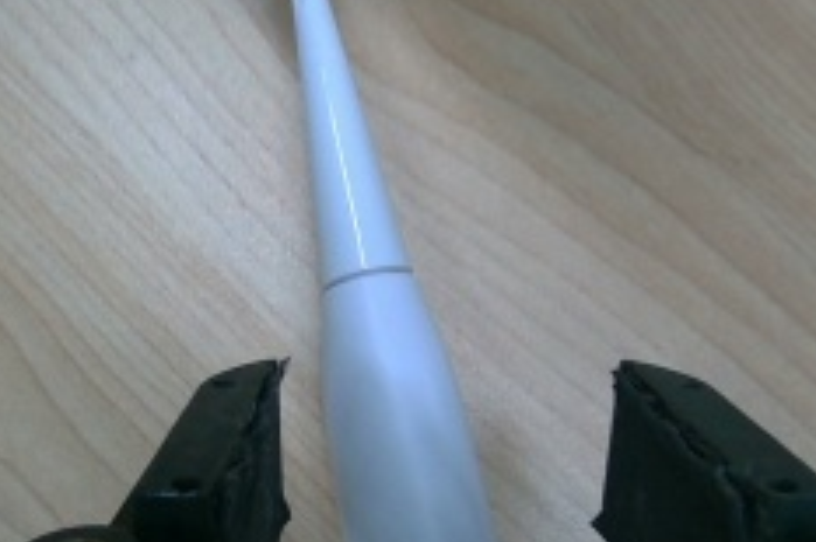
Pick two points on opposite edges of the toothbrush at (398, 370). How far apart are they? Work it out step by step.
True size ≈ 1.8 cm
Endpoints: (322, 386), (446, 361)
Apparent size = √((446 − 322)² + (386 − 361)²) = 126 px
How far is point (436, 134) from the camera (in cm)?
14.9
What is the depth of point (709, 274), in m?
0.148
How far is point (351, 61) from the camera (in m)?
0.150
